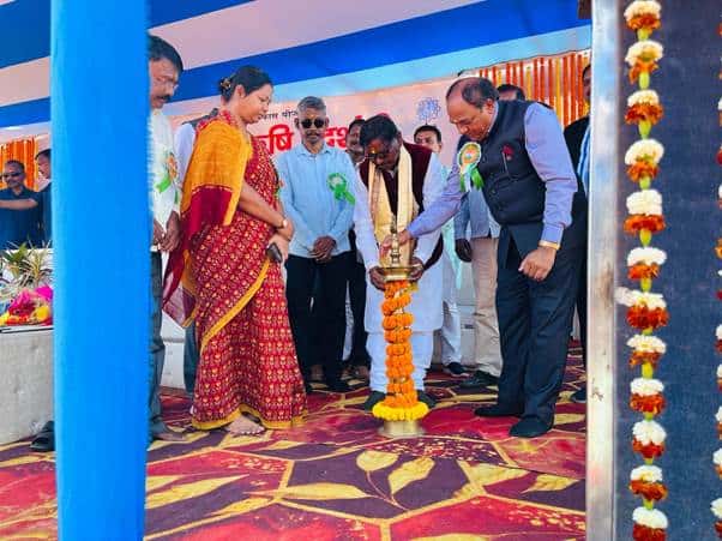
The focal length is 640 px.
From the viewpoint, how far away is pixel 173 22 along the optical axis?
404cm

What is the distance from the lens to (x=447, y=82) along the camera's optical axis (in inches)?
197

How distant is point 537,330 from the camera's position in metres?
2.48

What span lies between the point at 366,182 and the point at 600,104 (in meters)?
1.91

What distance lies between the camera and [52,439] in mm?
2414

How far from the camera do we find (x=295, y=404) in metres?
2.70

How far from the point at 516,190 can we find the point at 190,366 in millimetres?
1818

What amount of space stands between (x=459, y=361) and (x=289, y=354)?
158 centimetres

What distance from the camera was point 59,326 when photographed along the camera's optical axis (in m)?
0.93

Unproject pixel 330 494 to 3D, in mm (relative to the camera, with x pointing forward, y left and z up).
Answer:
(1807, 86, -630)

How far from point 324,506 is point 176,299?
1.34 meters

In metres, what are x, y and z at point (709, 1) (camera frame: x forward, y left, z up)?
(1.07, -0.58, 0.45)

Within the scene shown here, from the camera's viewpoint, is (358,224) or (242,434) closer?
(242,434)

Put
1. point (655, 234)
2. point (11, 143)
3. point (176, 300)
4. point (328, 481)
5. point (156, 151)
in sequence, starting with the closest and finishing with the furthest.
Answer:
point (655, 234) < point (328, 481) < point (156, 151) < point (176, 300) < point (11, 143)

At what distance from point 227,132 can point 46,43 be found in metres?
2.46

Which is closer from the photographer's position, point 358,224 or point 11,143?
point 358,224

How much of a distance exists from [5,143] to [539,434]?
733 centimetres

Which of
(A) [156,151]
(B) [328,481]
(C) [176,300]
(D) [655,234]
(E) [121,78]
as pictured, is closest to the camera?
(E) [121,78]

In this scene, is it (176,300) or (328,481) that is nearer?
(328,481)

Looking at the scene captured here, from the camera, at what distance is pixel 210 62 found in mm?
4684

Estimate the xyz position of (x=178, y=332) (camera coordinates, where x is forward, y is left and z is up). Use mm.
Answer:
(3545, 1008, -344)

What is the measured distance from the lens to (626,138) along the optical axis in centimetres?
112

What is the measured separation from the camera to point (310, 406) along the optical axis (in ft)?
10.2
